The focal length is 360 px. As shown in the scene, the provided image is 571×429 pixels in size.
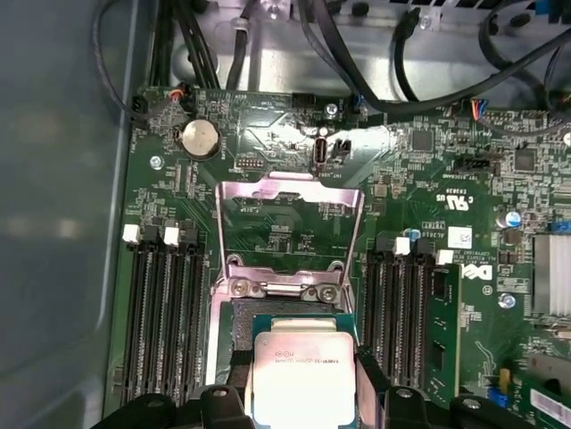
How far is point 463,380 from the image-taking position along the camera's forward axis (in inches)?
7.34

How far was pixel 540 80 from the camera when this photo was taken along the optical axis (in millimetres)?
200

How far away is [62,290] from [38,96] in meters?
0.08

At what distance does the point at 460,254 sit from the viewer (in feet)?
0.63

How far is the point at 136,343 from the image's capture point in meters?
0.18

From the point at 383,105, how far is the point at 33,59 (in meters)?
0.15

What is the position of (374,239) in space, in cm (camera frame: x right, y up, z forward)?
(4.8, -1.1, 18.7)

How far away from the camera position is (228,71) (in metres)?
0.22

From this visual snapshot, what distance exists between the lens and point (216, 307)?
187 mm

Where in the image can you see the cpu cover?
[290, 191]

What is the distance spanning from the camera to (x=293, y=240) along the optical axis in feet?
0.63

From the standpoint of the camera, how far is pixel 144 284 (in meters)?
0.19

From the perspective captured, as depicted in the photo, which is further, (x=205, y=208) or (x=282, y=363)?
(x=205, y=208)

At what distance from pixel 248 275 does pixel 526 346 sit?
0.15m

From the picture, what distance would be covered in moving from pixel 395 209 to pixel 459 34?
0.396ft

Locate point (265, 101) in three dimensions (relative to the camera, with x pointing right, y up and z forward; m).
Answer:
(-0.010, 0.066, 0.199)

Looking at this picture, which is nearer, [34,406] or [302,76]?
[34,406]

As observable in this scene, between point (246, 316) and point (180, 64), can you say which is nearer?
point (246, 316)
